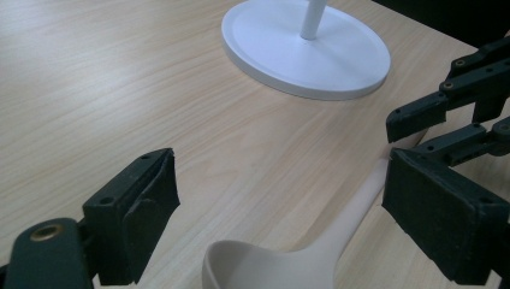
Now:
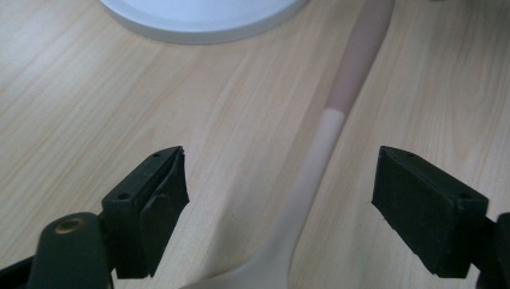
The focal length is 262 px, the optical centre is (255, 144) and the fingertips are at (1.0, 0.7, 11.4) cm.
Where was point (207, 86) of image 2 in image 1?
[289, 121]
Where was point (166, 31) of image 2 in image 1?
[269, 76]
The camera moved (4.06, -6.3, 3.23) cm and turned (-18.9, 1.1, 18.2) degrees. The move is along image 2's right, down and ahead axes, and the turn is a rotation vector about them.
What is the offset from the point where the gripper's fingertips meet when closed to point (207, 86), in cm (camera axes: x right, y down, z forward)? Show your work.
In image 1: (289, 121)
Lens distortion: small
With the camera's turn undone = (289, 121) rotated by (18.9, -1.1, -18.2) degrees = (263, 19)
Disparity in y = 19 - 86 = -67 px
Pixels from centre = 19 - 144 = -125 px
Depth = (focal length · move down - pixels from centre · move ahead) / disparity = (262 · (-6.3) - (-125) · 3.23) / (-67) = (-1650.6 - (-403.75)) / (-67) = -1246.85 / (-67) = 18.6 cm
Right of the camera = (x - centre x) · depth / focal length = (207 - 255) · 18.6 / 262 = -3.4 cm
Down from the camera = (y - centre y) · depth / focal length = (86 - 144) · 18.6 / 262 = -4.1 cm
From the fingertips = (right, down, depth) - fingertips = (-3.4, -4.1, 18.6) - (1.0, 0.7, 11.4) = (-4.4, -4.8, 7.2) cm
Would closing now pinch that exact spot? no
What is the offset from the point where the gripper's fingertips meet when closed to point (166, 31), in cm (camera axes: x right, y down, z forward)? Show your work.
In image 1: (269, 76)
Lens distortion: small
With the camera's turn undone = (269, 76) rotated by (18.9, -1.1, -18.2) degrees = (225, -28)
Disparity in x = 225 - 166 = 59 px
Pixels from centre = 225 - 255 = -30 px
Depth = (focal length · move right - pixels from centre · move ahead) / disparity = (262 · 4.06 - (-30) · 3.23) / 59 = (1063.72 - (-96.9)) / 59 = 1160.62 / 59 = 19.7 cm
Right of the camera = (x - centre x) · depth / focal length = (166 - 255) · 19.7 / 262 = -6.7 cm
Down from the camera = (y - centre y) · depth / focal length = (31 - 144) · 19.7 / 262 = -8.5 cm
From the fingertips = (right, down, depth) - fingertips = (-6.7, -8.5, 19.7) - (1.0, 0.7, 11.4) = (-7.7, -9.2, 8.3) cm
Would closing now pinch that exact spot? no
